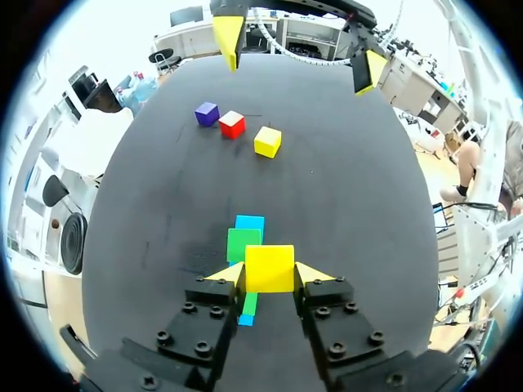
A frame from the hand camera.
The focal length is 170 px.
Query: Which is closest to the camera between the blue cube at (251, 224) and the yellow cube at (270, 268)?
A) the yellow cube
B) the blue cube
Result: A
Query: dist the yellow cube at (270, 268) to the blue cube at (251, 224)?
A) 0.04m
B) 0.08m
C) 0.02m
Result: B
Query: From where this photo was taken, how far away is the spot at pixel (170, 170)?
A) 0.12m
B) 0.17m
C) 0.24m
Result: C
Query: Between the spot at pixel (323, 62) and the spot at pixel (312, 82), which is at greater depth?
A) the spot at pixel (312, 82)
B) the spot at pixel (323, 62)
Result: A
